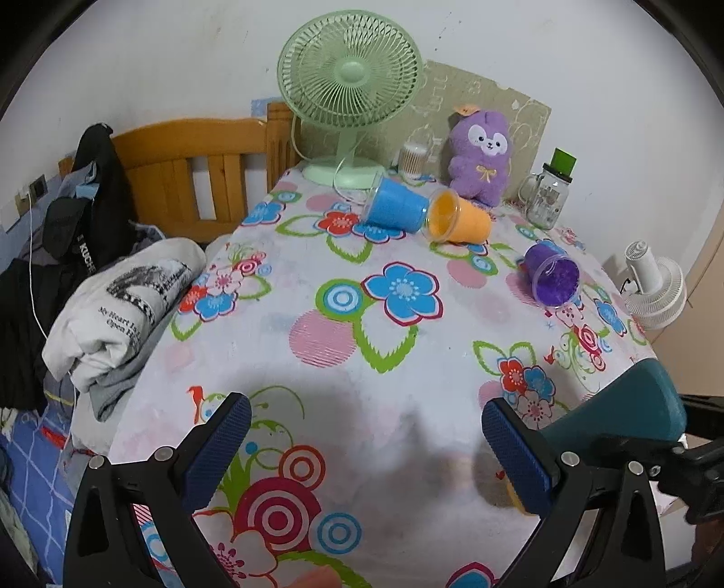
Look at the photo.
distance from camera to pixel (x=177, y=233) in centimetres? roughly 68.6 centimetres
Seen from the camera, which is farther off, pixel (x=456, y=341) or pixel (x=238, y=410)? pixel (x=456, y=341)
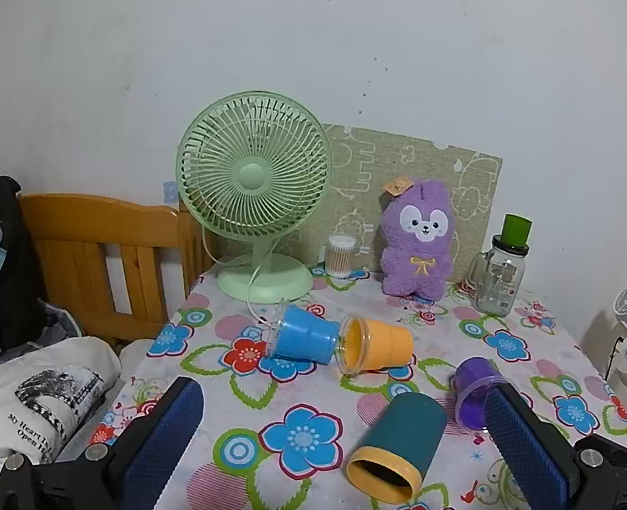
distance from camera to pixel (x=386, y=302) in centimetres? roughly 59.1 centimetres
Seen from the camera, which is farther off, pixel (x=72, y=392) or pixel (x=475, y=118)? pixel (x=475, y=118)
